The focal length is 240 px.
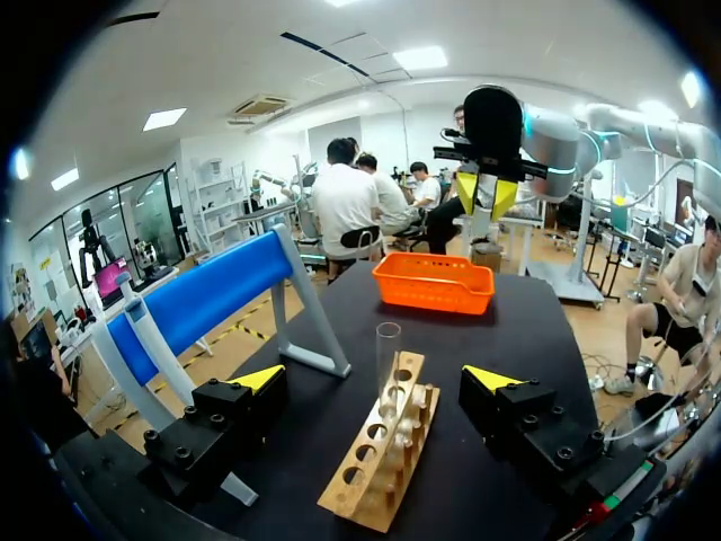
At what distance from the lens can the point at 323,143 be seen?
5.413m

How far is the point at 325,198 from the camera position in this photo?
60.66 inches

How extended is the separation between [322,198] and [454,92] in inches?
143.13

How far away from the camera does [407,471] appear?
0.226 m

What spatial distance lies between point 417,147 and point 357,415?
5370mm

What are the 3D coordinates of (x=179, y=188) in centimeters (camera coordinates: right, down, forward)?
(-365.1, -176.5, 319.4)

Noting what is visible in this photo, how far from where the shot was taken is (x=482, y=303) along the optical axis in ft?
1.656

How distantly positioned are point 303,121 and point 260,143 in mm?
1128

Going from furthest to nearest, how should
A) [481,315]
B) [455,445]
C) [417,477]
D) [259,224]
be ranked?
[259,224] → [481,315] → [455,445] → [417,477]

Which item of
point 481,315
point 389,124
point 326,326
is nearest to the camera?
point 326,326

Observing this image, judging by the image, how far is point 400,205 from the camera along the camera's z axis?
2215 millimetres

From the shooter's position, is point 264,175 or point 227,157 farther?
point 227,157

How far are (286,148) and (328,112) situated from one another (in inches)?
68.26

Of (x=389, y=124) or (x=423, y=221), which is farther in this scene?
(x=389, y=124)

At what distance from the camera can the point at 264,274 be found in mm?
293

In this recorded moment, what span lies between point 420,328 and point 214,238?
14.664 feet

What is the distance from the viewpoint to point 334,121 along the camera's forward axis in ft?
16.088

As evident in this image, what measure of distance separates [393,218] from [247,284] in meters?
2.120

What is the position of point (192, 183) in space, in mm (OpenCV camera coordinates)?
(-3392, -1859, 3286)

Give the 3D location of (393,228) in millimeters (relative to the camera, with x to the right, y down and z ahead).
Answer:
(216, -525, 2316)

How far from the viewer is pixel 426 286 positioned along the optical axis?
53.7 centimetres

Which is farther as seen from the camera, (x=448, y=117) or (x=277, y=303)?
(x=448, y=117)

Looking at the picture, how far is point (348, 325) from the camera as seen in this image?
0.549m
